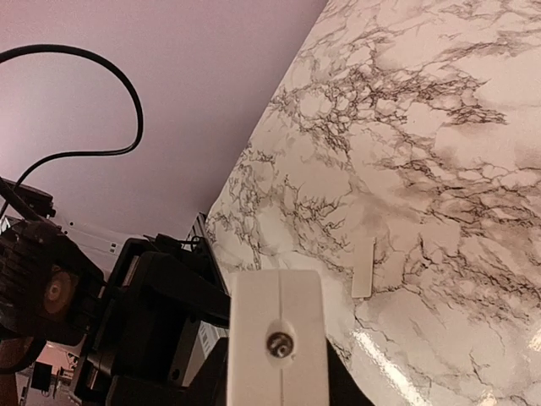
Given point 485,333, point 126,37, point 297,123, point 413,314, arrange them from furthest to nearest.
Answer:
point 126,37 > point 297,123 > point 413,314 > point 485,333

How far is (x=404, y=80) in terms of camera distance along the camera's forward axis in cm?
31.7

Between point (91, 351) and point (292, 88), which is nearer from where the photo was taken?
point (91, 351)

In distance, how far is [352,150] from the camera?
14.18 inches

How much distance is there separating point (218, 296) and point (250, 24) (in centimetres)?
69.3

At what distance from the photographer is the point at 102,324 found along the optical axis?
0.12m

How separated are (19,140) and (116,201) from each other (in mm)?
315

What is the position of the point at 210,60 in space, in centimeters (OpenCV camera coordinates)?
(-12.9, -33.7, 63.7)

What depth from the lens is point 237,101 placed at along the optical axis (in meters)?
0.69

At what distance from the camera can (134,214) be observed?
728 millimetres

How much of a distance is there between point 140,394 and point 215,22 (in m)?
0.73

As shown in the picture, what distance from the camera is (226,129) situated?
0.71 m

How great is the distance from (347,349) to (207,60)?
2.141ft

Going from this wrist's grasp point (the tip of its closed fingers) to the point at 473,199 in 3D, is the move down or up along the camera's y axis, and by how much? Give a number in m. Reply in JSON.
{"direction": "up", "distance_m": 0.053}

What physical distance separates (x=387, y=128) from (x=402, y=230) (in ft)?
0.43

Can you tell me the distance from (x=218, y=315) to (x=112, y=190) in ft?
2.19

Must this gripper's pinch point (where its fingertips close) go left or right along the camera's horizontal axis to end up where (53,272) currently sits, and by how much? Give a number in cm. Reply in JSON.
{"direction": "left", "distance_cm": 7.5}

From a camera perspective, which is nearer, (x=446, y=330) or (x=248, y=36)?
(x=446, y=330)

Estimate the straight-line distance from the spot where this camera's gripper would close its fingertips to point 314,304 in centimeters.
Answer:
3.8

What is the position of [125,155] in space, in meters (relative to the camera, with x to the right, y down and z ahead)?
(-0.339, -0.112, 0.655)

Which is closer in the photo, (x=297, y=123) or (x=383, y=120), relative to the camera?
(x=383, y=120)

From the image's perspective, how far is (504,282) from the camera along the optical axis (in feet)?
0.51

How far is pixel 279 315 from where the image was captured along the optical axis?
0.07 metres

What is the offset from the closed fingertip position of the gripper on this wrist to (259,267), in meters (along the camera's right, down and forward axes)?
(-0.008, 0.051, 0.348)

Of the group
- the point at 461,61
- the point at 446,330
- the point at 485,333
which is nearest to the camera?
the point at 485,333

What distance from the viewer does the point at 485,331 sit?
154mm

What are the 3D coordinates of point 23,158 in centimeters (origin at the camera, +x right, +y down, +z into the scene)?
(-61.3, -10.8, 56.1)
